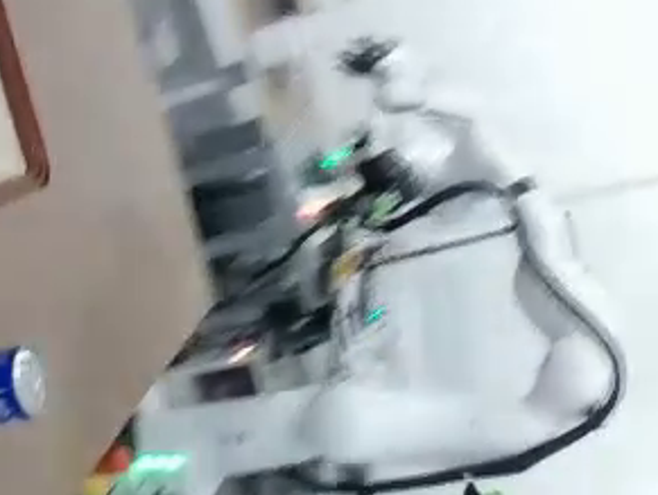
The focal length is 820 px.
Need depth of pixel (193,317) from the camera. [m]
~1.20 meters
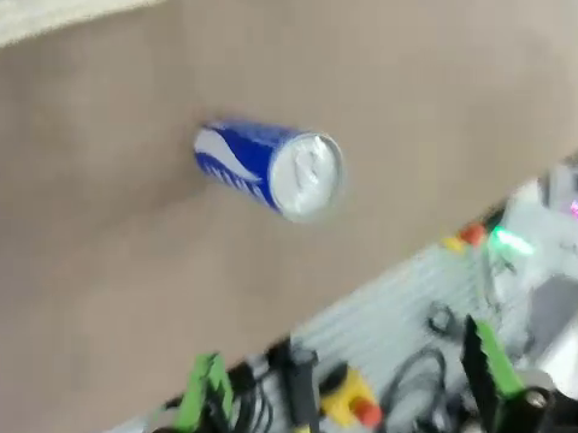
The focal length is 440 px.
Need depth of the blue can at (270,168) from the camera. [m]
~0.24 meters
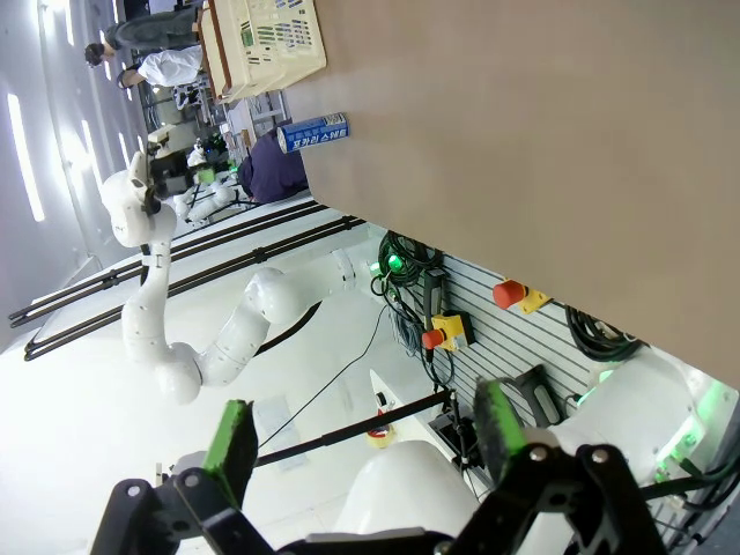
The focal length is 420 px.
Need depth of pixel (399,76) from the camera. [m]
~0.55 meters
